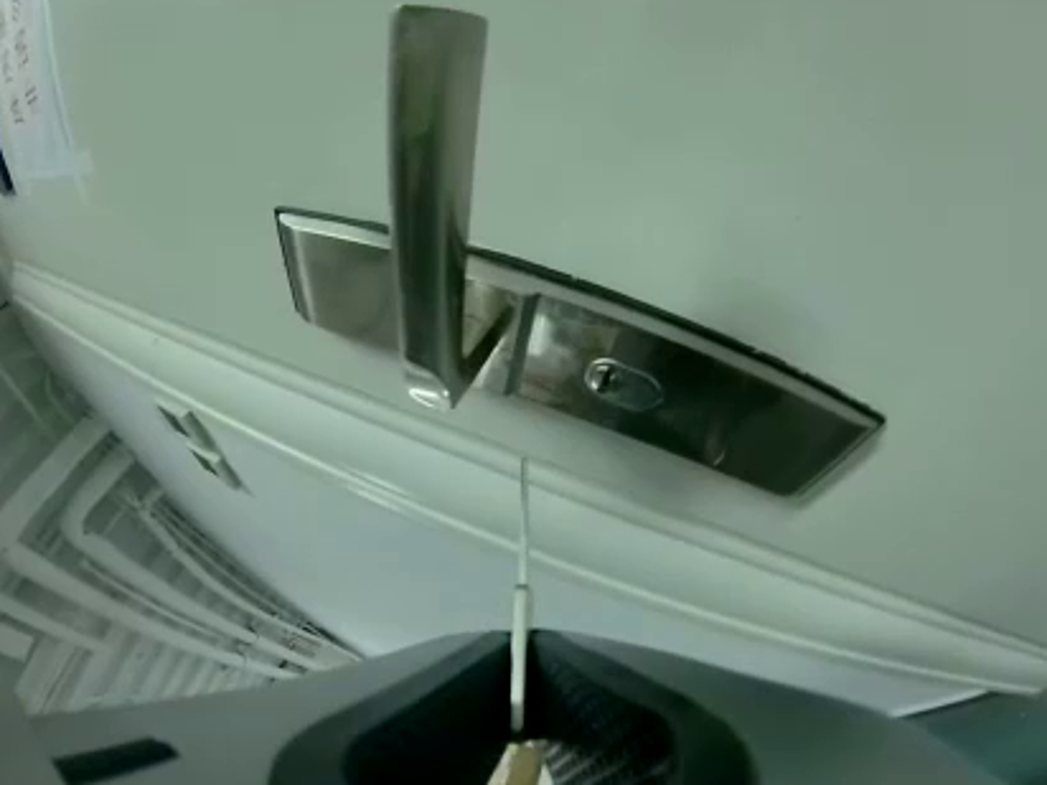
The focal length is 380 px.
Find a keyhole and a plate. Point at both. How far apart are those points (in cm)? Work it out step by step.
Keyhole: pixel (606, 382), depth ≈ 18.0 cm
Plate: pixel (702, 387), depth ≈ 16.4 cm
Offset across the image ≈ 4.2 cm
Depth offset = 18.0 − 16.4 = 1.6 cm
Total distance = √(offset across the image² + depth offset²) = √(4.2² + 1.6²) = 4.5 cm
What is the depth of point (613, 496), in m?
0.267
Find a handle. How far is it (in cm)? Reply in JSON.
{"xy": [430, 191], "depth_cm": 9.0}
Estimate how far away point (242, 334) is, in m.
0.263
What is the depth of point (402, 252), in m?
0.101
